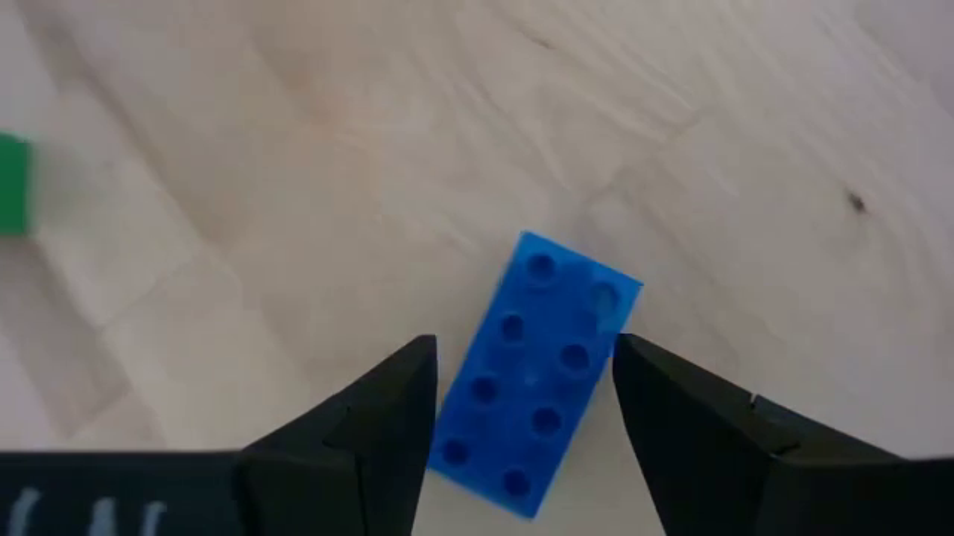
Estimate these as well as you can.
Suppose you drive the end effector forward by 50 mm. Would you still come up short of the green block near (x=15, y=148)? Yep
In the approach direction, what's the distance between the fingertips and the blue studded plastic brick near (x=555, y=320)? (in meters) Around 0.007 m
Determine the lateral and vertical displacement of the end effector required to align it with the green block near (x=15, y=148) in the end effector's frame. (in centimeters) Left 16.6 cm / up 3.8 cm
